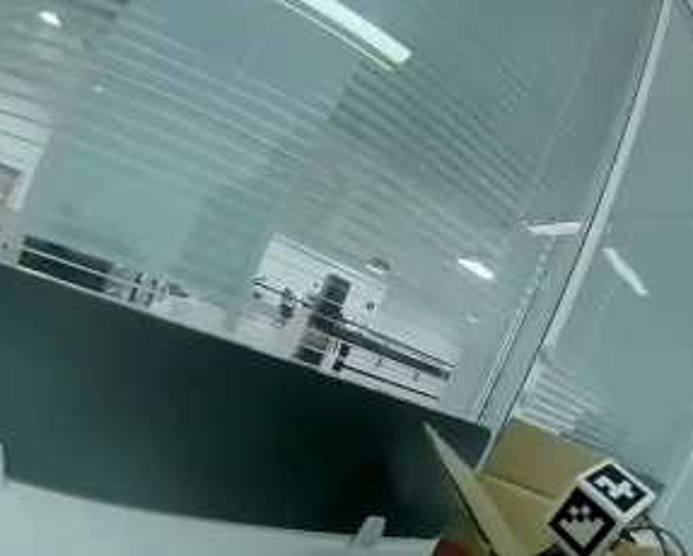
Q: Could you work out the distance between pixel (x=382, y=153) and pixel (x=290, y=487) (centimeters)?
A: About 49 cm.
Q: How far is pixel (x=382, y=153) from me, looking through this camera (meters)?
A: Its depth is about 0.54 m.
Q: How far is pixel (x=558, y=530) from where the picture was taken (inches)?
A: About 9 in from the camera.
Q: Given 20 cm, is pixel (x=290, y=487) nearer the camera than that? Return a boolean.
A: False
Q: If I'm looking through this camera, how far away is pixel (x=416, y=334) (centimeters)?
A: I'd say 57 cm.
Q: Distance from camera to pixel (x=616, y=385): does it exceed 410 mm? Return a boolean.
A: True
